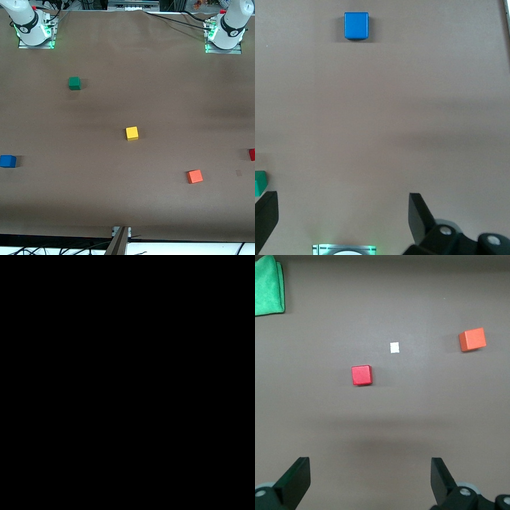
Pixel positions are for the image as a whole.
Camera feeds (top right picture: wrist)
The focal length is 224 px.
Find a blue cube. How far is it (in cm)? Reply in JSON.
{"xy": [357, 26], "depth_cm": 45.6}
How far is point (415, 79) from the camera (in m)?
0.537
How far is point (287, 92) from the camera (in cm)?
54.6
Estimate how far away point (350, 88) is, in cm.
54.3
